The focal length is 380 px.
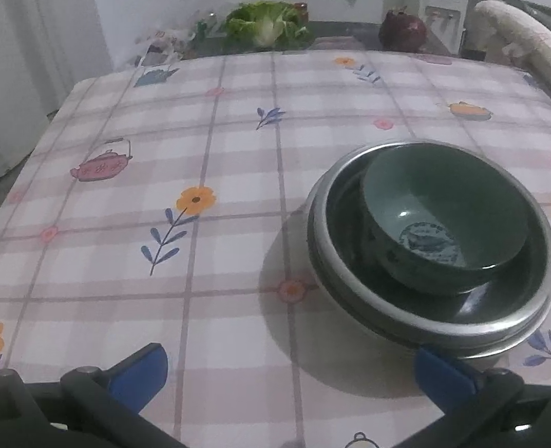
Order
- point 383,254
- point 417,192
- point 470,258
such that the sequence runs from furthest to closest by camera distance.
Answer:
point 417,192
point 470,258
point 383,254

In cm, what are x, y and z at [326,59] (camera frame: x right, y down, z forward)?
(7.6, -25.3, 54.6)

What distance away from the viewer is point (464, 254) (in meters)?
0.257

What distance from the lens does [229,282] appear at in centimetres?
27.6

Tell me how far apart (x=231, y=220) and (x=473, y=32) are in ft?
6.910

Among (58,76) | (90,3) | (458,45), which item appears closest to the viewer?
(90,3)

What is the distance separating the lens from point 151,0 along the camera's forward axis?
184.1 cm

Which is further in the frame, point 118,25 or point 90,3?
point 118,25

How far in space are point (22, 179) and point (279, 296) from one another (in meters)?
0.357

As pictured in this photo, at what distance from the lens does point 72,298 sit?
0.271m

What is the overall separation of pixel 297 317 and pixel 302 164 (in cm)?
16.7

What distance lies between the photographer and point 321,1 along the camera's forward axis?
187.9cm

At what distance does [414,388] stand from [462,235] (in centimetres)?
12.1

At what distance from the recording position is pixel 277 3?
2.225 feet

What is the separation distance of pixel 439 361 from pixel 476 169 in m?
0.191

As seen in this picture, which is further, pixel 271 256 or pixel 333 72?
pixel 333 72

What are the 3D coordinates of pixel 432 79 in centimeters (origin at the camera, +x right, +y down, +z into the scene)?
(22.7, -21.6, 50.1)

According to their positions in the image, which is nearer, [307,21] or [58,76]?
[307,21]

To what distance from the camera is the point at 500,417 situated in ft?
0.225

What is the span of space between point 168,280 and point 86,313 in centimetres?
7.0

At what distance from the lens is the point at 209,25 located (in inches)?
71.23

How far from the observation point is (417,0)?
1626mm

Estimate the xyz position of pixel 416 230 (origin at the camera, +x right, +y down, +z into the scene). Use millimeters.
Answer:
(106, 4, 274)
